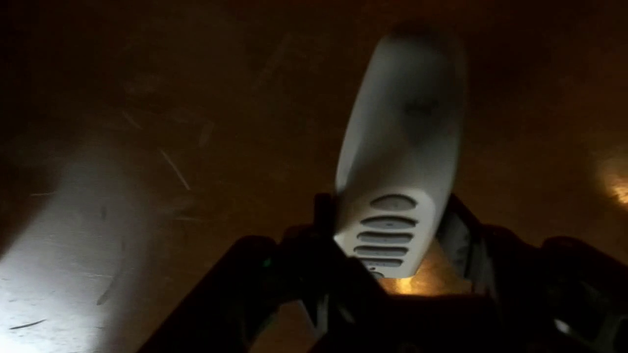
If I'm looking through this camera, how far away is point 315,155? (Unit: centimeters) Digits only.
22.6

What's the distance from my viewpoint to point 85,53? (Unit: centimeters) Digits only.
17.9

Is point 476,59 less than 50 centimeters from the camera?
Yes.

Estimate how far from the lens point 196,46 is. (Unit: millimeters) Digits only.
183

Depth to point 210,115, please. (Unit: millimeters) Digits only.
203

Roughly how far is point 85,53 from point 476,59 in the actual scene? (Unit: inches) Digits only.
8.1

